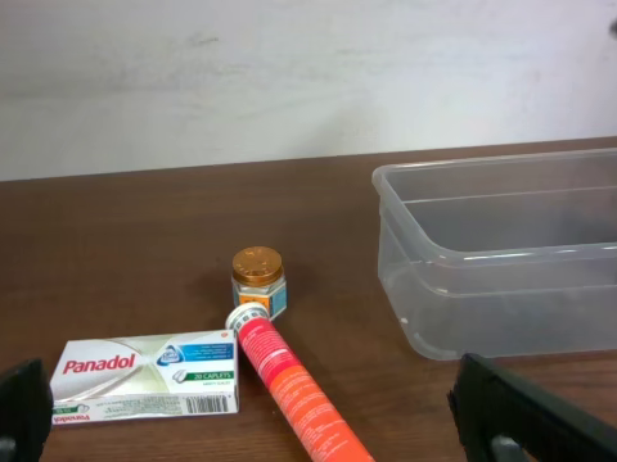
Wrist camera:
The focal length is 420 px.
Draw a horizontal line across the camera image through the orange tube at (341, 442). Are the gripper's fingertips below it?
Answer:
No
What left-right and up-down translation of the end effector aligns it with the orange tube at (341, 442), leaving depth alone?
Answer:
Right: 0.047 m / down: 0.124 m
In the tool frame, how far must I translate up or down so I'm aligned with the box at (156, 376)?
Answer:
Down: 0.127 m
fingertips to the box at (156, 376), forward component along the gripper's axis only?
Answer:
0.127 m
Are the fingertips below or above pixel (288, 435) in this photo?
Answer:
Above
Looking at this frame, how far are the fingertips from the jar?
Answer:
0.221 m
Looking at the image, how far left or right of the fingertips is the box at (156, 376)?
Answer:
Left: 0.062 m
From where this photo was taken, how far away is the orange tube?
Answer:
0.220 m
